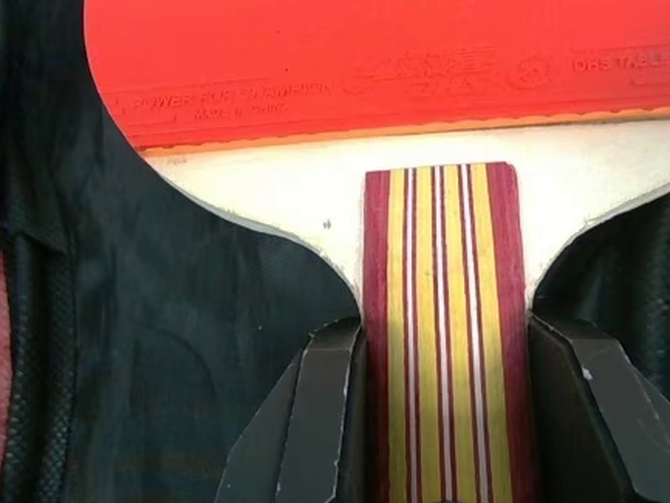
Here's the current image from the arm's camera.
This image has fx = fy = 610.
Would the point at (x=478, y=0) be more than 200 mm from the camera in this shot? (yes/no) No.
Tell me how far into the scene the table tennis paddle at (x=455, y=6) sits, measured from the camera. 110 mm.
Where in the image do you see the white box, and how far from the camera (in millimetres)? White box not found.
